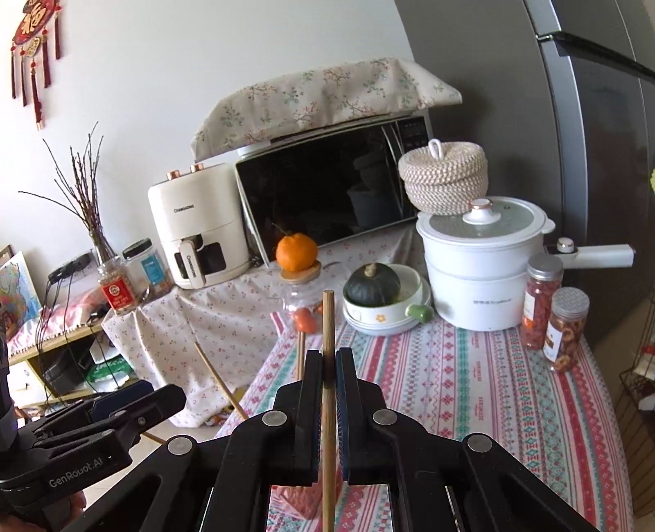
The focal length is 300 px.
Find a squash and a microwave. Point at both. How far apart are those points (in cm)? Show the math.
Squash: pixel (373, 285), depth: about 54.0 cm
Microwave: pixel (330, 183), depth: about 66.0 cm
Offset across the image: about 23.6 cm
Depth offset = 66.0 - 54.0 = 12.0 cm
Total distance = sqrt(offset across the image^2 + depth offset^2) = sqrt(23.6^2 + 12.0^2) = 26.5 cm
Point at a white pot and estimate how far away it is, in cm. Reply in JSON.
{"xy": [478, 253], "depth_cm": 40.4}
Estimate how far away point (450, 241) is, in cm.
42.8
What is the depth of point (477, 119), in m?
0.67
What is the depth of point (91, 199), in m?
0.77
